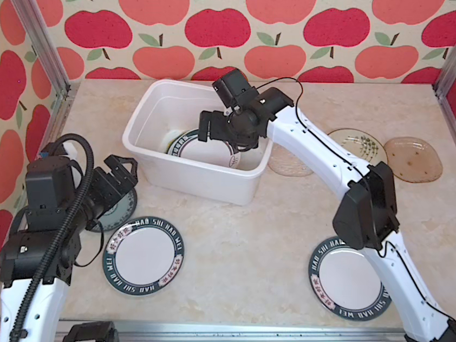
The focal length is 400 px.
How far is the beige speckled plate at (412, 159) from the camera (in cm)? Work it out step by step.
Edge pixels: (392, 138), (433, 180)
True span ≈ 14.8 cm
Span in pixels = √((433 - 392)² + (180 - 138)²) = 59 px
Distance from the camera = focal length · true span / span in pixels = 400 · 14.8 / 59 = 100.3 cm
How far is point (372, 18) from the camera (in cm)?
110.5
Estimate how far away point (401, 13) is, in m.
1.082
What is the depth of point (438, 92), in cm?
125.9
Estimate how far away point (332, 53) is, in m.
1.194
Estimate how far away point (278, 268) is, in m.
0.877
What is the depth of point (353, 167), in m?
0.618
